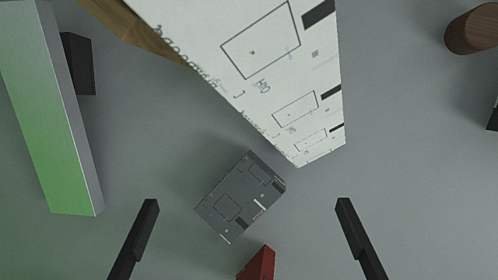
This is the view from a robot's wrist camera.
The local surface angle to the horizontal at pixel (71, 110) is 90 deg.
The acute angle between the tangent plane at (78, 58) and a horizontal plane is 90 deg.
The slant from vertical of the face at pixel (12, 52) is 79 deg.
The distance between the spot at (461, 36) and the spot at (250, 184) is 20.5 cm.
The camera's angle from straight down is 12 deg.
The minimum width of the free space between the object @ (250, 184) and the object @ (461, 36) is 18.3 cm.
